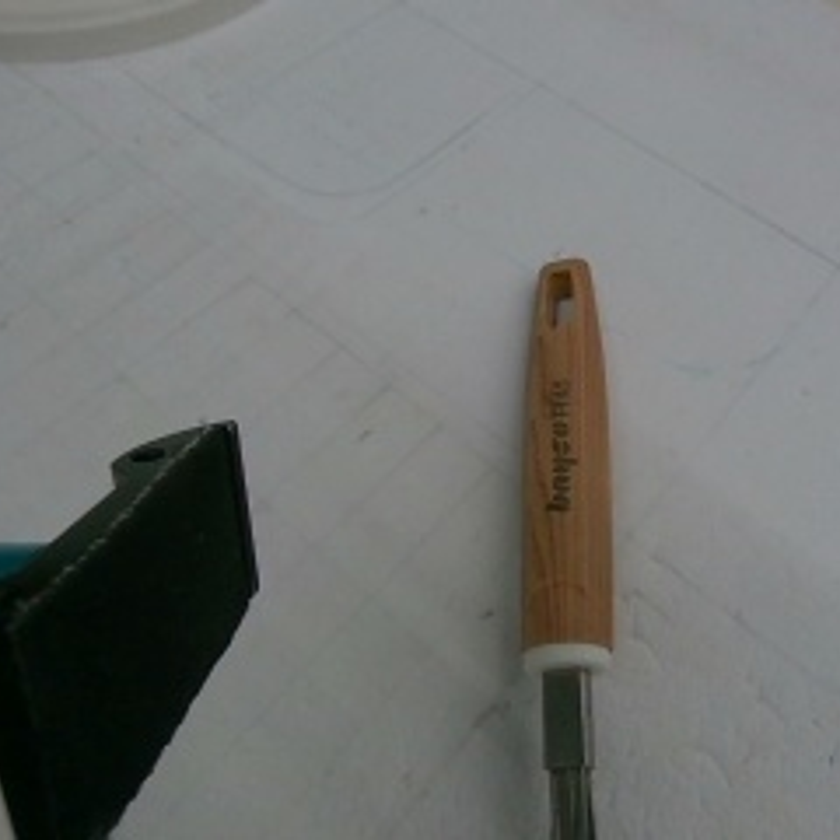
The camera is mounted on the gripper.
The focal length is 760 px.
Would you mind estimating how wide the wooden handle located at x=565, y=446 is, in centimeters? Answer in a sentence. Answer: Edge to edge, the wooden handle located at x=565, y=446 spans 2.0 centimeters.
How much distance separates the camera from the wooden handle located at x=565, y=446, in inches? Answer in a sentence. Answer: Along the camera's viewing axis, the wooden handle located at x=565, y=446 is 7.5 inches out.
